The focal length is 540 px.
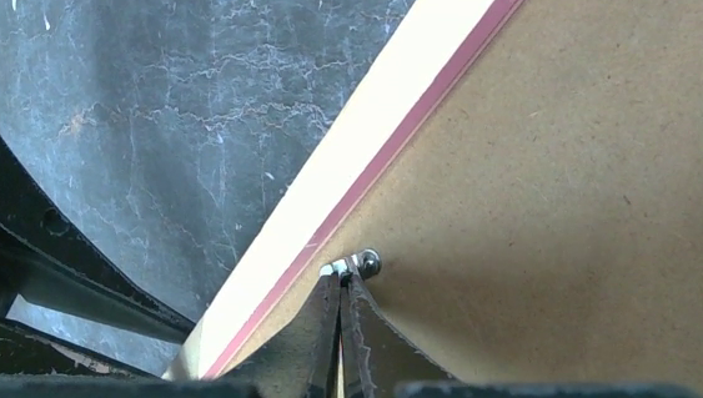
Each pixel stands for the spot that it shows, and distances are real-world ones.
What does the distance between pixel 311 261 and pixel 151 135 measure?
0.117m

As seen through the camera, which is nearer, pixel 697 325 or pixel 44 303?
pixel 697 325

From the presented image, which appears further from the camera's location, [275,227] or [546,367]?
[275,227]

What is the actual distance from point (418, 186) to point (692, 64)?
2.41 inches

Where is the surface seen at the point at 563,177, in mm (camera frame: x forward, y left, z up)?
(111, -43, 4)

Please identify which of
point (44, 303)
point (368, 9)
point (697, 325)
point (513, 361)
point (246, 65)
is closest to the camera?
point (697, 325)

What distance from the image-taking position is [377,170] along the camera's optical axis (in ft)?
0.456

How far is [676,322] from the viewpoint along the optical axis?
0.102 metres

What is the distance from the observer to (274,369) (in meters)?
0.081

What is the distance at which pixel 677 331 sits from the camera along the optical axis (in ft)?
0.334

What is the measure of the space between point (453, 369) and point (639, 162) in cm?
6.7

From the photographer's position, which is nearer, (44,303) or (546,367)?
(546,367)

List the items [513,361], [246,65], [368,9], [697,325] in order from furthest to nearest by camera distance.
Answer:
[246,65] → [368,9] → [513,361] → [697,325]

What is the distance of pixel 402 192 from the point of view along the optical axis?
0.137 m

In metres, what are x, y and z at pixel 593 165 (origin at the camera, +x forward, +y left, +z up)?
(0.107, -0.048, 0.007)

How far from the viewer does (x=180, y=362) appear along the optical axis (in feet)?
0.677

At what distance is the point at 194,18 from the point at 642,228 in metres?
0.167

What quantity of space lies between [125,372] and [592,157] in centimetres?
16.4

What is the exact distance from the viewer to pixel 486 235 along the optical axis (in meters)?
0.124

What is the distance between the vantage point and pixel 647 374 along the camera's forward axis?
0.106m

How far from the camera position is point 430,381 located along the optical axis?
0.250 ft

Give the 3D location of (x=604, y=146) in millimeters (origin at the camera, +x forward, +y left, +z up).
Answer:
(105, -49, 10)

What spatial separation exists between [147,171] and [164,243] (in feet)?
0.109
